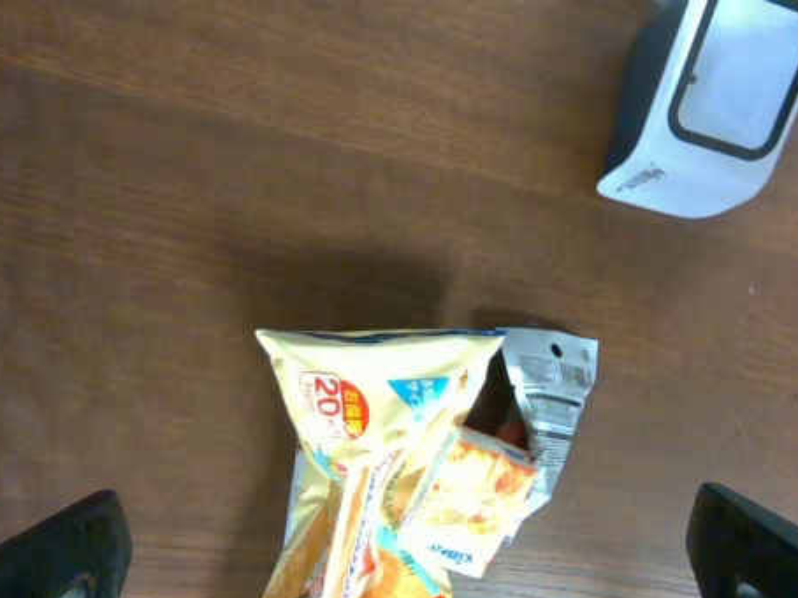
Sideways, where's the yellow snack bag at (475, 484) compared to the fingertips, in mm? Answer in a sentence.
Taken left-right from the claw, the yellow snack bag at (475, 484) is located 34 mm to the right.
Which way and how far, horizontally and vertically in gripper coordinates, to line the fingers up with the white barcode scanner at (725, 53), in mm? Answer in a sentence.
The sideways and vertical offset from the gripper's axis to the white barcode scanner at (725, 53) is 174 mm to the right and 66 mm up.
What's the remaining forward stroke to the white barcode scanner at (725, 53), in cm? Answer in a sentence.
The along-axis distance from the fingertips to the white barcode scanner at (725, 53) works out to 27.6 cm.
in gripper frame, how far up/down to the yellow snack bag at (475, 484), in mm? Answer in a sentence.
The up/down offset of the yellow snack bag at (475, 484) from the tool axis, in gripper coordinates, is 144 mm down.
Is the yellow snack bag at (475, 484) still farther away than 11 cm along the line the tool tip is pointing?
yes
